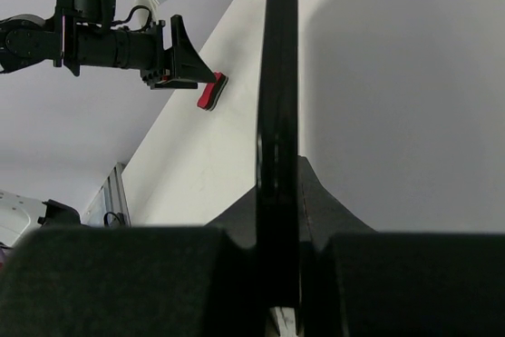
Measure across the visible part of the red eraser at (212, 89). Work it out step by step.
Physical size ≈ 7.5 cm
Edges: (203, 109), (221, 72)
Apparent size = √((221 − 203)² + (109 − 72)²) = 41 px
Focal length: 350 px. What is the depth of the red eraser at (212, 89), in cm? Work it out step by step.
Distance from the camera = focal length × physical size ÷ apparent size = 350 × 7.5 ÷ 41 = 64.0 cm
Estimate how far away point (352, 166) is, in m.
0.347
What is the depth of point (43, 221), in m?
0.541
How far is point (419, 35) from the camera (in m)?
0.362
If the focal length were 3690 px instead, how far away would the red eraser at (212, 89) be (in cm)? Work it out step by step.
Distance from the camera = focal length × physical size ÷ apparent size = 3690 × 7.5 ÷ 41 = 675.0 cm
